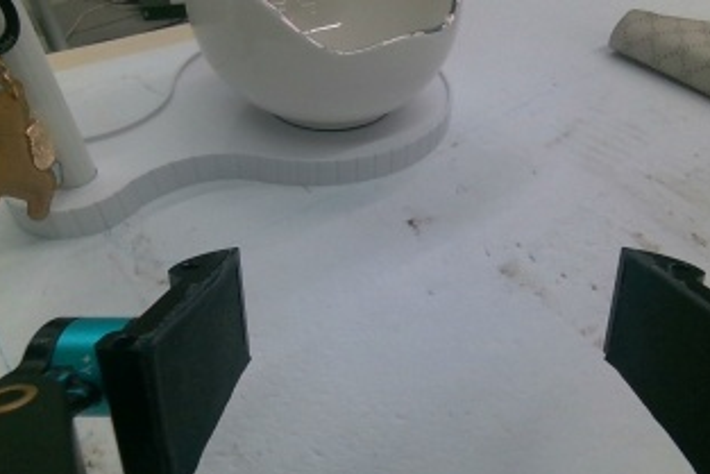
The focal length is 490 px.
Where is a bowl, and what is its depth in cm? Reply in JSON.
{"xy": [327, 62], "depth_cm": 21.1}
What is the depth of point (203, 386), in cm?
8.4
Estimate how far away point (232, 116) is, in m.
0.270
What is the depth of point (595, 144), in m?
0.302
